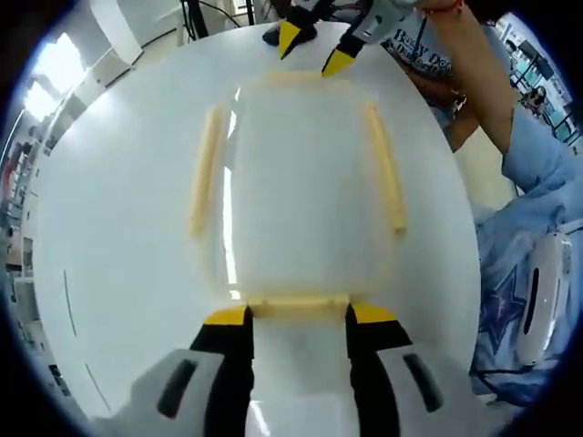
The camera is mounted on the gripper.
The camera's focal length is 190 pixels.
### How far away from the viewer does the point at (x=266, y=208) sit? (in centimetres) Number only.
13.4

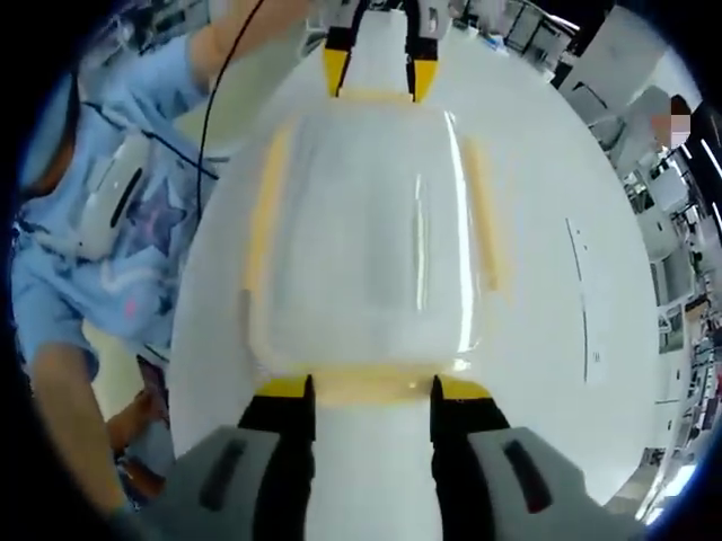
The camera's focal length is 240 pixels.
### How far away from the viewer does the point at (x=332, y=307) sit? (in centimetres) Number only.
20.3

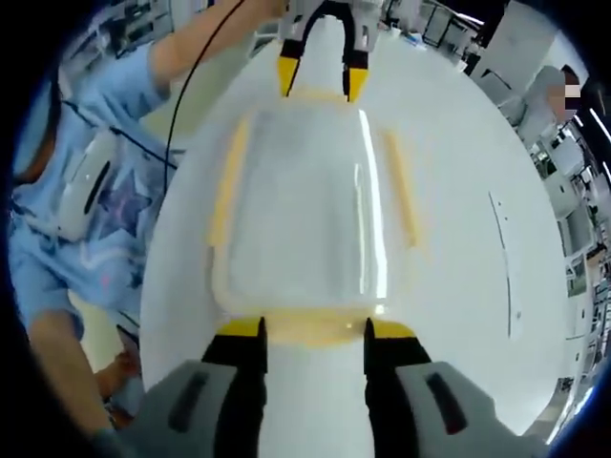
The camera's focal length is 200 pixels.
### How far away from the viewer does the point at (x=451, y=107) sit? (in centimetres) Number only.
41.4

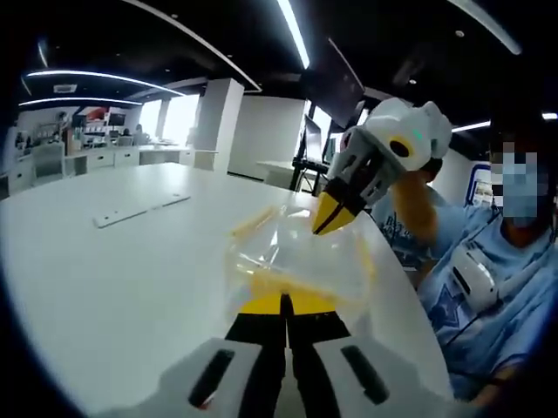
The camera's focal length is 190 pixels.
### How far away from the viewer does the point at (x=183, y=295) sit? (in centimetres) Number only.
16.7

